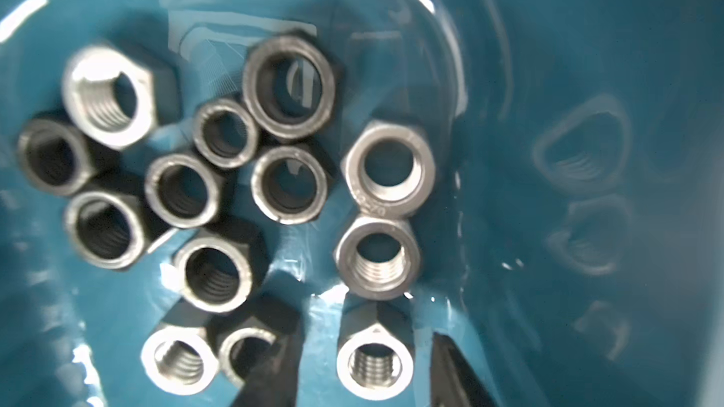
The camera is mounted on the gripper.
> vertical gripper-frame offset to the silver nut at (373,362), in meters? Just the number. Count down as positive.
0.013
> how far do the fingers have to go forward to get to the silver nut at (373,362)
Measure in meters. Just the number.
0.007
> Where is the silver nut at (373,362) left-right relative to the gripper fingers, and how far, in meters? Just the number. Positive means right.
0.001
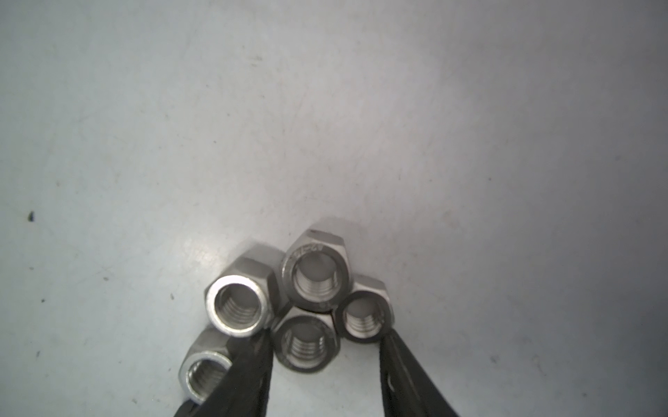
> Where is the silver nut at (303,346) left-right relative to the gripper fingers, and how far, in meters? Just the number. Count right as positive.
-0.010
